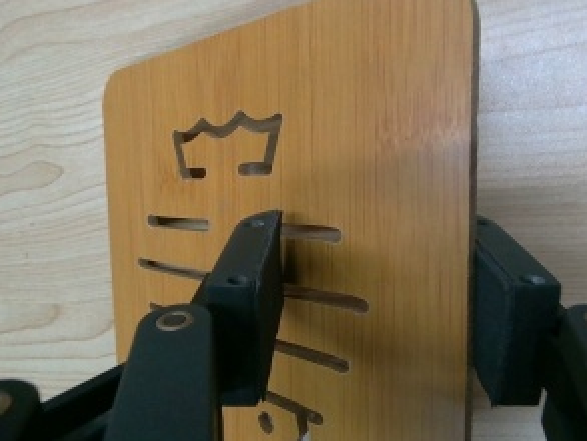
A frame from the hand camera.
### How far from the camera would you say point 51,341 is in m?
0.197 m

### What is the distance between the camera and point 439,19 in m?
0.073 m

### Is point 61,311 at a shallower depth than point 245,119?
no

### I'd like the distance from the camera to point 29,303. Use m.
0.200 m

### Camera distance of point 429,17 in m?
0.073 m

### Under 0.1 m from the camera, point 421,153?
yes

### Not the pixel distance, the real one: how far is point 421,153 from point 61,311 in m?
0.175 m

